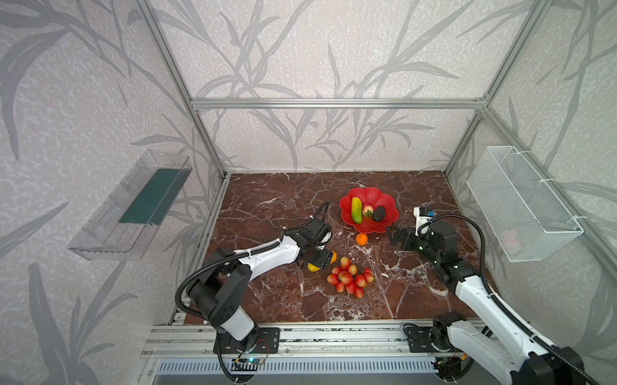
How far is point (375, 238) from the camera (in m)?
0.998
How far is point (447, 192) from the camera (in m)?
1.172
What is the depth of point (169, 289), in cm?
86.2
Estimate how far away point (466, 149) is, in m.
1.121
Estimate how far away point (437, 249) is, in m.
0.633
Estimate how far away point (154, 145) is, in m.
0.796
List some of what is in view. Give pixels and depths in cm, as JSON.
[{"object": "pink object in basket", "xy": [509, 239], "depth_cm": 75.3}, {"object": "white wire mesh basket", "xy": [523, 226], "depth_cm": 78.8}]
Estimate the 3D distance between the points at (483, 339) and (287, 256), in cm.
50.9
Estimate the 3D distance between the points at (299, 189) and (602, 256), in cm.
101.1
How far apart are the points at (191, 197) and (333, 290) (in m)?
0.702
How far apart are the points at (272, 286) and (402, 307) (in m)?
0.468
